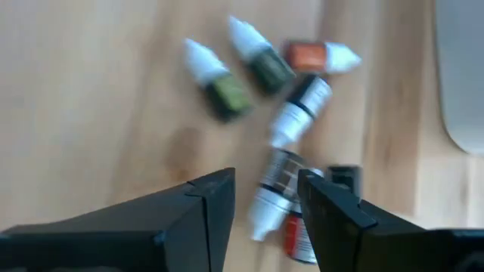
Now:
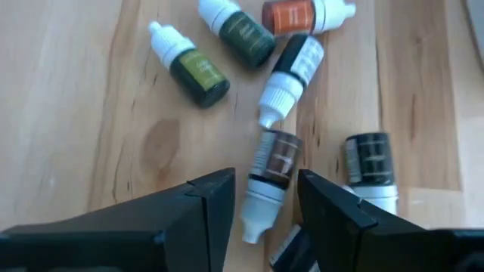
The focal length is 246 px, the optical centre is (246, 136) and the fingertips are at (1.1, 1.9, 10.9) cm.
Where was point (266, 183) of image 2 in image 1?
[275, 193]
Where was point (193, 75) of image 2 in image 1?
[224, 96]
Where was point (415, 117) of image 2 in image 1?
[389, 152]
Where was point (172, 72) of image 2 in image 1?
[205, 90]
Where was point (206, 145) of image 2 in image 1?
[222, 154]
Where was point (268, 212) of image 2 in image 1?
[274, 217]
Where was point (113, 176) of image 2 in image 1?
[137, 174]
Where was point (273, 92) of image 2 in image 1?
[285, 119]
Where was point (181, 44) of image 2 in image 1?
[218, 68]
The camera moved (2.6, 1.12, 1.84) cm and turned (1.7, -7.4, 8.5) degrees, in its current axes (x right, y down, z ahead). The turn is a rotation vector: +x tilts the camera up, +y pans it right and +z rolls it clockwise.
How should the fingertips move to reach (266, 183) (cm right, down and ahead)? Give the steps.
Match in image 1: (275, 193)
Lens distortion: small
Without the rotation = (275, 193) rotated by (-1.7, 7.4, -8.5) degrees = (317, 195)
Disparity in x = 317 - 266 = 51 px
Pixels from centre = 317 - 246 = 71 px
Depth = (focal length × move right - pixels from centre × move ahead) / disparity = (246 × 2.6 - 71 × 1.84) / 51 = (639.6 - 130.64) / 51 = 508.96 / 51 = 10.0 cm
Right of the camera = (x - centre x) × depth / focal length = (266 - 246) × 10.0 / 246 = 0.8 cm
Down from the camera = (y - centre y) × depth / focal length = (183 - 136) × 10.0 / 246 = 1.9 cm
Offset = (right, down, depth) - fingertips = (0.8, 1.9, 10.0) - (1.1, 1.9, 10.9) = (-0.3, 0.0, -0.9) cm
Would the fingertips close on that exact spot? yes
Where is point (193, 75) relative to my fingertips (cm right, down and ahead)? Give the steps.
Match in image 1: (224, 96)
Lens distortion: small
Without the rotation = (224, 96) rotated by (-1.7, 7.4, -8.5) degrees = (251, 105)
Disparity in x = 251 - 193 = 58 px
Pixels from centre = 251 - 246 = 5 px
Depth = (focal length × move right - pixels from centre × move ahead) / disparity = (246 × 2.6 - 5 × 1.84) / 58 = (639.6 - 9.2) / 58 = 630.4 / 58 = 10.9 cm
Right of the camera = (x - centre x) × depth / focal length = (193 - 246) × 10.9 / 246 = -2.3 cm
Down from the camera = (y - centre y) × depth / focal length = (75 - 136) × 10.9 / 246 = -2.7 cm
Offset = (right, down, depth) - fingertips = (-2.3, -2.7, 10.9) - (1.1, 1.9, 10.9) = (-3.4, -4.6, 0.0) cm
Would the fingertips close on that exact spot? no
